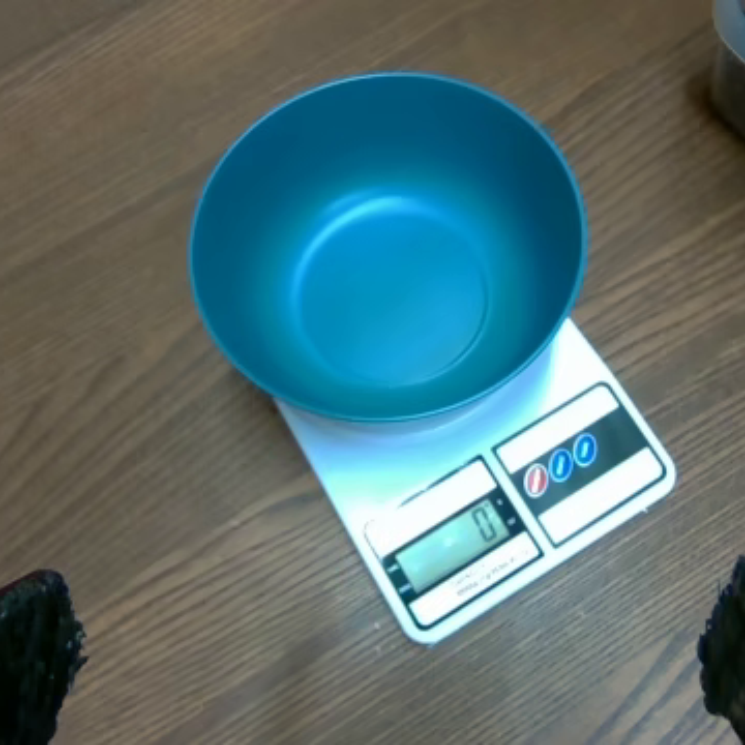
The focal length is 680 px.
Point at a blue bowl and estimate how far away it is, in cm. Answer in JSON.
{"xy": [390, 230], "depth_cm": 35.2}
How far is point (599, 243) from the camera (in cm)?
38.8
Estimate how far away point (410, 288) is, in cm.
34.3
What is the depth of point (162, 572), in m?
0.34
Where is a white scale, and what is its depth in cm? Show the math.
Pixel: (477, 493)
Edge pixels: (345, 529), (613, 376)
Size in pixels = √((613 − 345)² + (529 − 376)²) = 309 px
Actual size ≈ 15.2 cm
Distance = focal length × actual size ÷ size in pixels = 680 × 15.2 ÷ 309 = 33.4 cm
